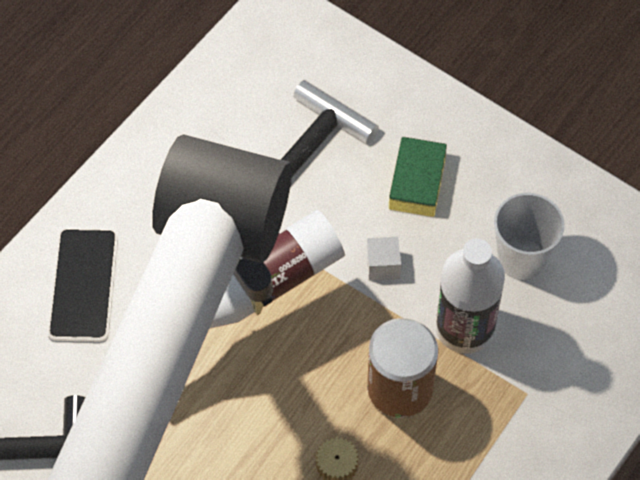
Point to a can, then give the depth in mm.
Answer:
(402, 367), 1811 mm

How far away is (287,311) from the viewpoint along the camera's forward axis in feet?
6.446

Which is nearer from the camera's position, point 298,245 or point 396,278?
point 298,245

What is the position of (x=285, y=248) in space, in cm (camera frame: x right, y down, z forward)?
(-3.7, 0.9, 184.1)

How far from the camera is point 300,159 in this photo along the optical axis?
2036 mm

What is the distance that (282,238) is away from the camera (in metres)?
1.850

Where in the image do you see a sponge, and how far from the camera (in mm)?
(417,176), 2011 mm

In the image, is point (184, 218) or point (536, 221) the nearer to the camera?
point (184, 218)

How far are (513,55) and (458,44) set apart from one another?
0.098 meters

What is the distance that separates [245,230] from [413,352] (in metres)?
0.342

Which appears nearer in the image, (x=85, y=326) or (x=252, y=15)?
(x=85, y=326)

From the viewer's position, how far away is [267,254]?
160.1 centimetres

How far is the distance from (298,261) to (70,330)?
0.960ft

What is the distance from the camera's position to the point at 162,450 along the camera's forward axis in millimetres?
1886

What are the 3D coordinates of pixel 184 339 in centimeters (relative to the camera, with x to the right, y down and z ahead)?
(-11.7, 8.6, 148.2)

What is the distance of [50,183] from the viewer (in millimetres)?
2884

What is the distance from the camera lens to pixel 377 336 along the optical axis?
71.98 inches

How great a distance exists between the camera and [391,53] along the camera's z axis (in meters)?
2.133

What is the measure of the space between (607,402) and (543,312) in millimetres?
129
